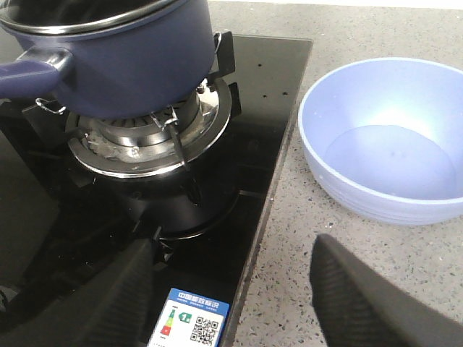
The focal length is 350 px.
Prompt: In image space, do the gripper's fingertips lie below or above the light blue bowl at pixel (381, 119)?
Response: below

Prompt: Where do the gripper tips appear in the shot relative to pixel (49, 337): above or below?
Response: above

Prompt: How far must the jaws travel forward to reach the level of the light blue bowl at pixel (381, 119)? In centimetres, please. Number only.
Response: 22.3

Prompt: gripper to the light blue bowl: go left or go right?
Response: right

